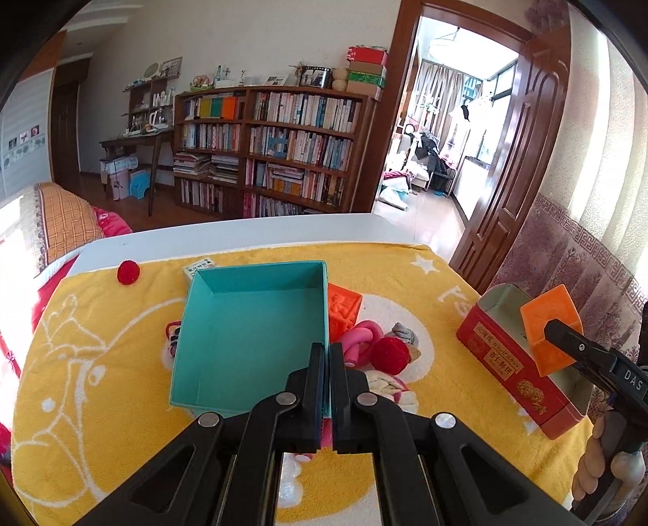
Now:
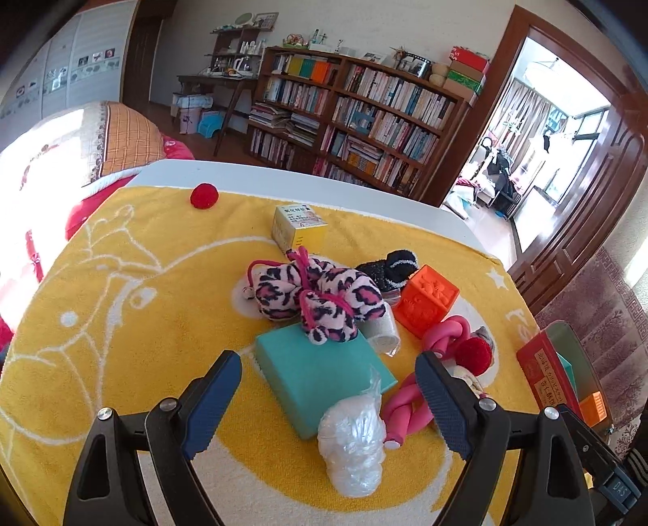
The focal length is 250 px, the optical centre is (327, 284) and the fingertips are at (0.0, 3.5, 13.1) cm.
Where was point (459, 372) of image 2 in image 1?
[371, 377]
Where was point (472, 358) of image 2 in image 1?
[383, 359]
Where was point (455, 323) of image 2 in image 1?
[362, 329]
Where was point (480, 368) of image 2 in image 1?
[395, 367]
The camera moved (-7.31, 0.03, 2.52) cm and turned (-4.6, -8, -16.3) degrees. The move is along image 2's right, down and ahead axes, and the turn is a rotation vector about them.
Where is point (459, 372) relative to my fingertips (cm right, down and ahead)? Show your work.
Same point in image 1: (371, 377)
Lens distortion: too large to triangulate
Estimated depth ≈ 19.4 cm
Right of the camera ≈ 11.9 cm
Down from the camera ≈ 8.0 cm
Offset = (right, down, depth) − fingertips = (11.9, 8.0, 19.4) − (0.0, 3.5, 13.1) = (11.9, 4.5, 6.3) cm
If I closed now, would that point be between the fingertips? no
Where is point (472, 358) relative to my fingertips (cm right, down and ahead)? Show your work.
Same point in image 1: (383, 359)
Lens distortion: too large to triangulate
Estimated depth ≈ 20.8 cm
Right of the camera ≈ 14.2 cm
Down from the camera ≈ 7.2 cm
Offset = (right, down, depth) − fingertips = (14.2, 7.2, 20.8) − (0.0, 3.5, 13.1) = (14.2, 3.7, 7.7) cm
If I closed now, would that point be between the fingertips? no
